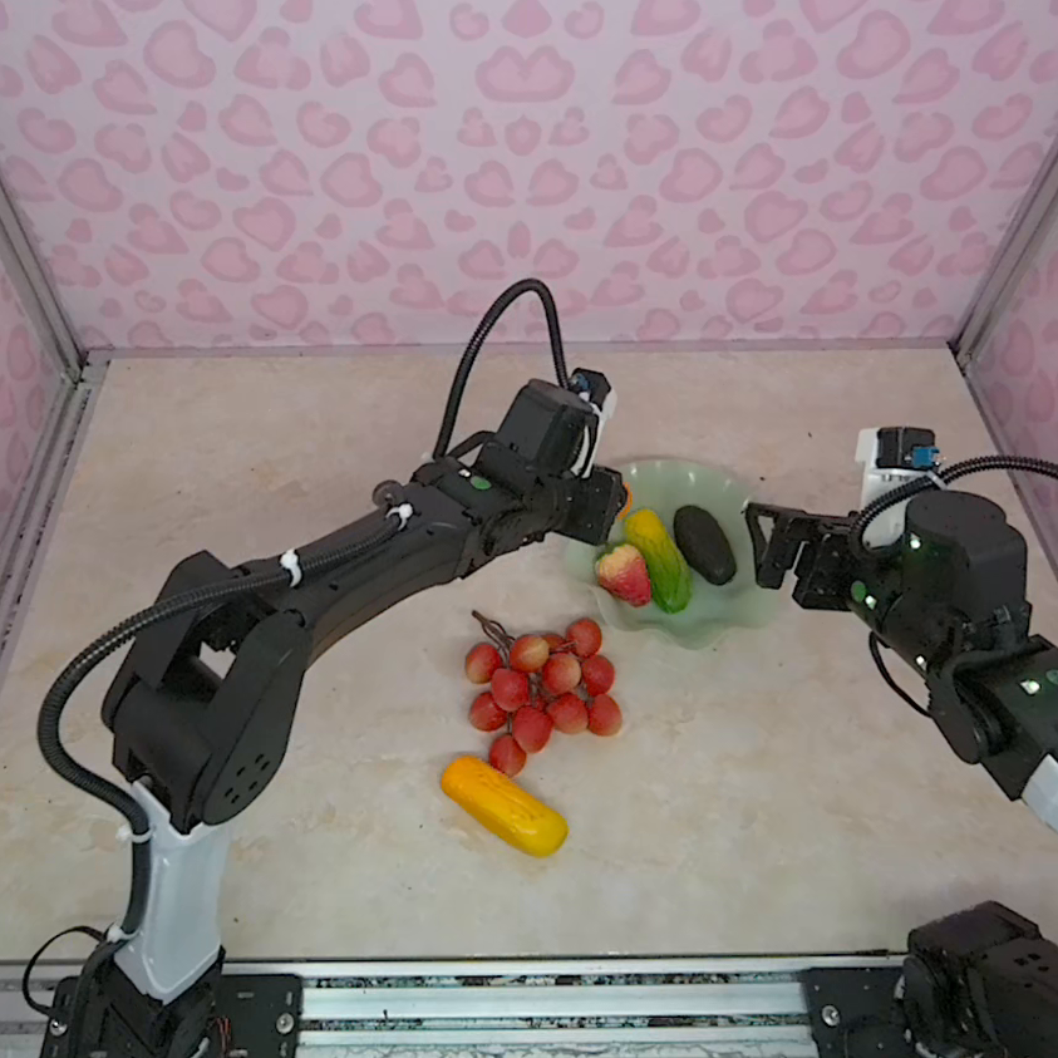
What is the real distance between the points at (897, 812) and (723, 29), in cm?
77.6
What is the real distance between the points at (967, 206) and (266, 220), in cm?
83.0
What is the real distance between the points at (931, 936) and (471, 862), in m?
0.37
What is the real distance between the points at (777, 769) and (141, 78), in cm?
94.1
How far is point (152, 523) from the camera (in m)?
1.07
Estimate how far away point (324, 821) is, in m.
0.86
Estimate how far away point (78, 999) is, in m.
0.76
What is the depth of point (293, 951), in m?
0.80
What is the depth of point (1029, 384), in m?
1.16
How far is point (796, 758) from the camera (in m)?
0.90
